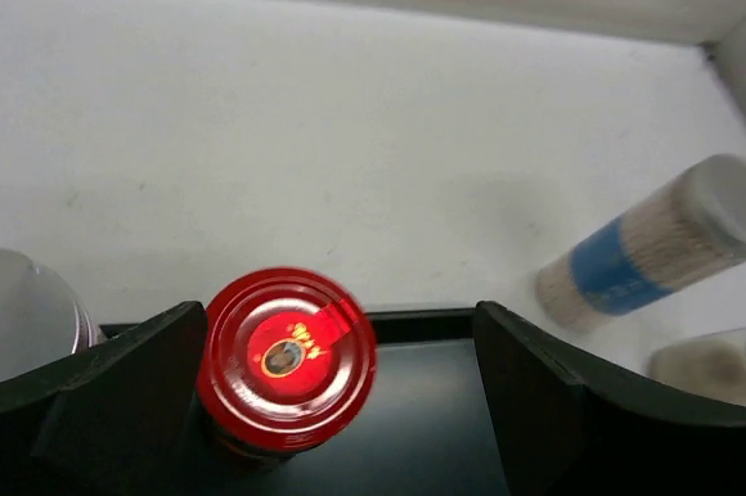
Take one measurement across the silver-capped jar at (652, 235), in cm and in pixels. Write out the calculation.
Real size ≈ 5.6 cm
Opposite edges: (639, 204), (677, 291)
Size in the image = √((677 - 639)² + (291 - 204)²) = 95 px
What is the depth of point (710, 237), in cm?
25.8
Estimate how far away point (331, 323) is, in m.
0.187
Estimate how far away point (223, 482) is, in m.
0.274
